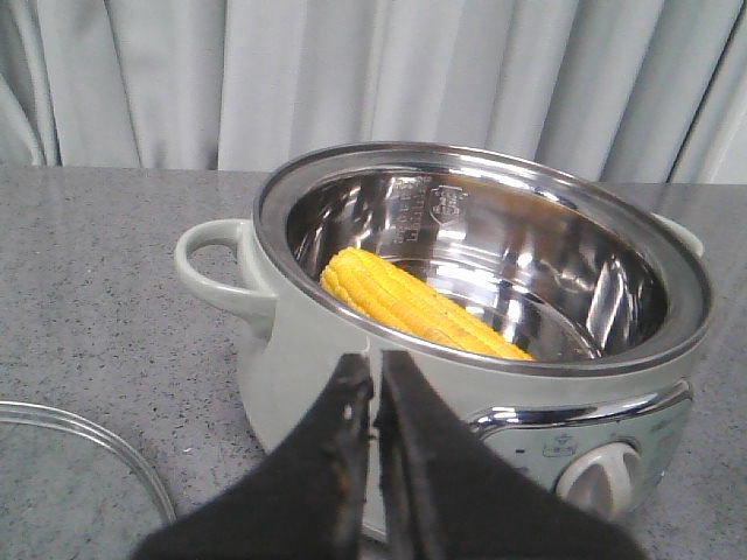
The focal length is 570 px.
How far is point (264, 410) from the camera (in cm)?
28.4
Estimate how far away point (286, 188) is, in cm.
32.9
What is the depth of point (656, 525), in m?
0.33
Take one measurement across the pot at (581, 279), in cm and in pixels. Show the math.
Real span ≈ 23.5 cm
Opposite edges: (175, 259), (692, 363)
Span in the image = √((692 - 175)² + (363 - 259)²) = 527 px
